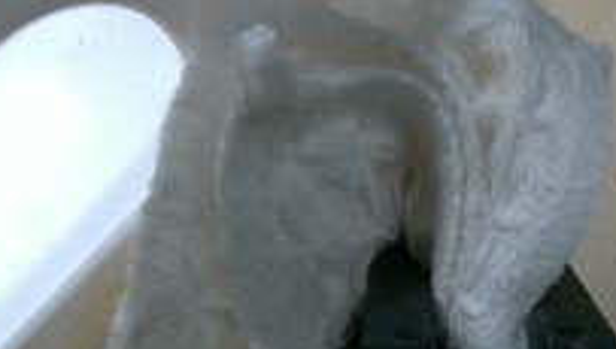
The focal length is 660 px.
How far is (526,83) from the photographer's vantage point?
0.08 metres

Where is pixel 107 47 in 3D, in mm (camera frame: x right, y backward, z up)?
(-64, -231, 41)

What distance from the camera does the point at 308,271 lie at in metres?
0.09

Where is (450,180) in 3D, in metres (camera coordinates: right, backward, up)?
(0.019, -0.086, -0.001)

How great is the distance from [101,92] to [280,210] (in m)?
0.14

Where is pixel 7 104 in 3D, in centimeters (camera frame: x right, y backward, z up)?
(-9.4, -22.8, 2.1)

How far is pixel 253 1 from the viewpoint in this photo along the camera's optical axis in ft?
0.30

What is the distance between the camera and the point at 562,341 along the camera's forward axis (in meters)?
0.07

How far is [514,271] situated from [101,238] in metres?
0.14

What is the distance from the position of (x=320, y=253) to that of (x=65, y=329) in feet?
0.36

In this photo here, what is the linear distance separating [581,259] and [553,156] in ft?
0.27

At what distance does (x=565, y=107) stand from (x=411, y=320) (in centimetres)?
3.3

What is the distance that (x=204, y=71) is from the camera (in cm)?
9.6

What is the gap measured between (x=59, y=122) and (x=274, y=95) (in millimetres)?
146

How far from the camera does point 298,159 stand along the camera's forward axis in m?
0.09

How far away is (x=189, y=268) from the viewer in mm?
97

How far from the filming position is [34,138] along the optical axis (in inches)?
8.50

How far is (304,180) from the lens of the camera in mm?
92
